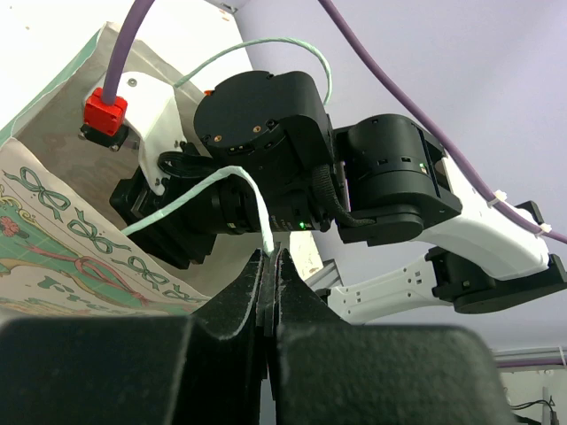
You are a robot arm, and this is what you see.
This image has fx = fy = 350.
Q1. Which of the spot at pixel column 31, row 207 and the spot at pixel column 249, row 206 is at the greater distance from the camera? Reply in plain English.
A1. In this photo, of the spot at pixel column 31, row 207 and the spot at pixel column 249, row 206, the more distant one is the spot at pixel column 249, row 206.

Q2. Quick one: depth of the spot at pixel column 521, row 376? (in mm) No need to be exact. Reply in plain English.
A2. Looking through the camera, the spot at pixel column 521, row 376 is about 735 millimetres away.

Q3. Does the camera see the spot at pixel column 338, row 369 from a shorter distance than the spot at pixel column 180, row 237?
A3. yes

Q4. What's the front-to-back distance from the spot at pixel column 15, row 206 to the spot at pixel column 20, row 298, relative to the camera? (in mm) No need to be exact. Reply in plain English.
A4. The spot at pixel column 20, row 298 is more remote from the camera than the spot at pixel column 15, row 206 by 65 millimetres.

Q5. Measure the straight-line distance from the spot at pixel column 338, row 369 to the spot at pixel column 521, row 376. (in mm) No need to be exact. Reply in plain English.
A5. The real-world distance between the spot at pixel column 338, row 369 and the spot at pixel column 521, row 376 is approximately 920 millimetres.

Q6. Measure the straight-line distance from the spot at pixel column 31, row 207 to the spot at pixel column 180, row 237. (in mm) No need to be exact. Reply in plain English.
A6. The actual distance between the spot at pixel column 31, row 207 and the spot at pixel column 180, row 237 is close to 108 millimetres.

